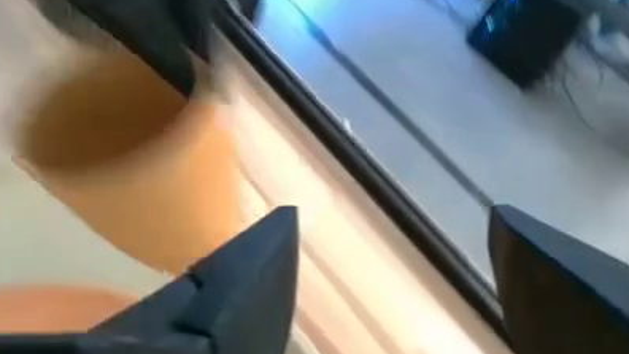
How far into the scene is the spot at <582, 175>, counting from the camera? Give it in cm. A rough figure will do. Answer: Looks like 238 cm.
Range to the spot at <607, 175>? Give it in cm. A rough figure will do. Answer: Estimated at 247 cm.
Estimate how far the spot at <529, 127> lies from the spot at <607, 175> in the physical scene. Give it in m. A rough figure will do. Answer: Around 0.45 m, point to point.
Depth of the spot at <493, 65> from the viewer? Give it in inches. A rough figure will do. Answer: Estimated at 111 in.
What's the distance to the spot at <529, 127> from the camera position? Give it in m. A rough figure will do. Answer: Approximately 2.50 m.
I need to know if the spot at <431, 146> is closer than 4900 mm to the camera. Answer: yes
